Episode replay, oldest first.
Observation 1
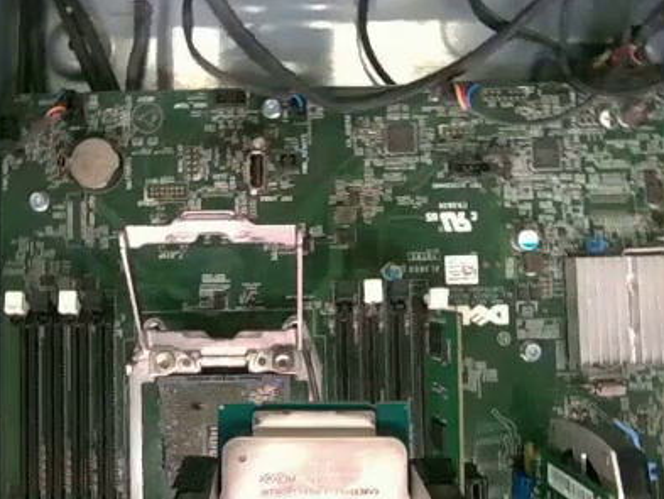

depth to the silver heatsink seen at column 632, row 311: 0.265 meters
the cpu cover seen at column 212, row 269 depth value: 0.265 meters
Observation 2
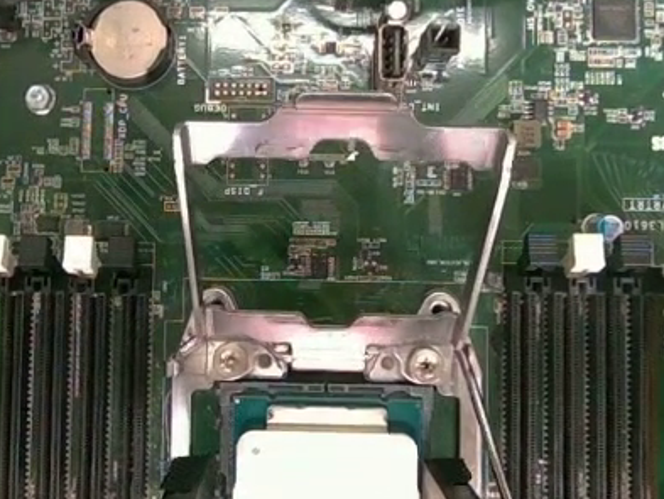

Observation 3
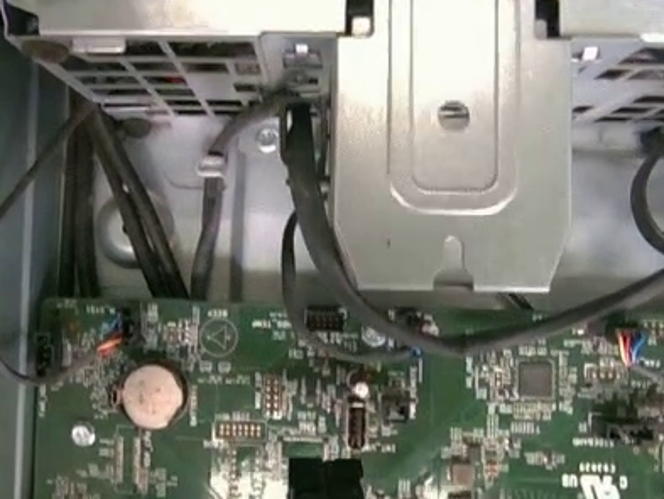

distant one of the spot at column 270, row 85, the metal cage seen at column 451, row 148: The spot at column 270, row 85
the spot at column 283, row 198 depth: 0.233 meters
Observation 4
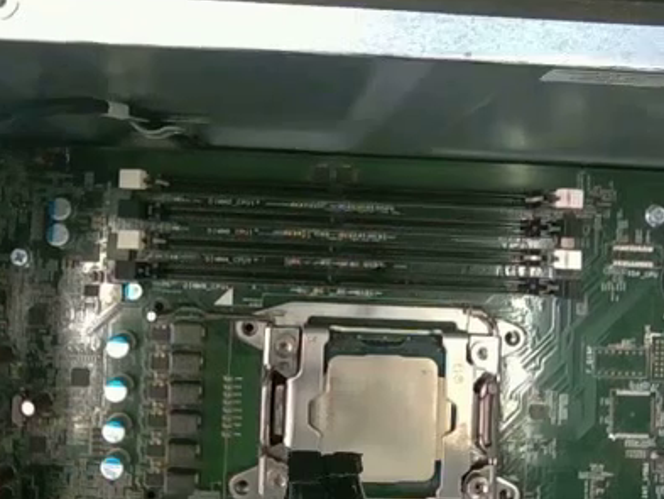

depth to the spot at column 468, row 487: 0.238 meters
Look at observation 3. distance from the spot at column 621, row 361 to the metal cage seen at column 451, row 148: 0.122 meters
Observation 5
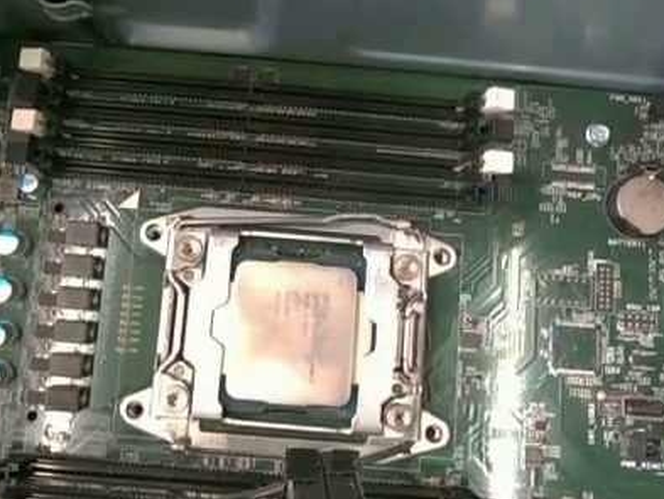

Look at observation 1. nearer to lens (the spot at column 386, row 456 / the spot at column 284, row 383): The spot at column 386, row 456
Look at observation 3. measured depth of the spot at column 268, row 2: 0.140 meters
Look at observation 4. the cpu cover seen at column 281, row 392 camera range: 0.233 meters
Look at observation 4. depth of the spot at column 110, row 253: 0.220 meters
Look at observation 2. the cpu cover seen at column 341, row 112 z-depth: 0.164 meters
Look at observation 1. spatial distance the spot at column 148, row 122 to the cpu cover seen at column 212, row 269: 0.065 meters
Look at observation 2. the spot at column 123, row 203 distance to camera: 0.166 meters
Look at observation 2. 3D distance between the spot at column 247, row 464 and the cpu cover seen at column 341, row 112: 0.087 meters
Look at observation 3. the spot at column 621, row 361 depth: 0.223 meters
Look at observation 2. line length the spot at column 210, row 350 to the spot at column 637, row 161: 0.116 meters
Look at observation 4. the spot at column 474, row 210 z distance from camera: 0.243 meters
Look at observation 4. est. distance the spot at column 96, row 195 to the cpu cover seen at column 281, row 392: 0.095 meters
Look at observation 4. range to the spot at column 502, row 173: 0.244 meters
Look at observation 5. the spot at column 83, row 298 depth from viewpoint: 0.202 meters
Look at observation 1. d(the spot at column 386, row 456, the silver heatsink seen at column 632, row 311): 0.152 meters
